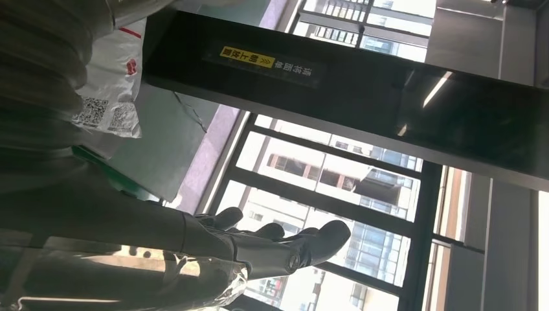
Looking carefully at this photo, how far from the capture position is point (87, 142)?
16.11 inches

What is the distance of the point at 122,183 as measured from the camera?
0.566m

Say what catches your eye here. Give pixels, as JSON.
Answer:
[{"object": "package", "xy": [113, 97]}]

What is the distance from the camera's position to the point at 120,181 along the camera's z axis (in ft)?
1.834
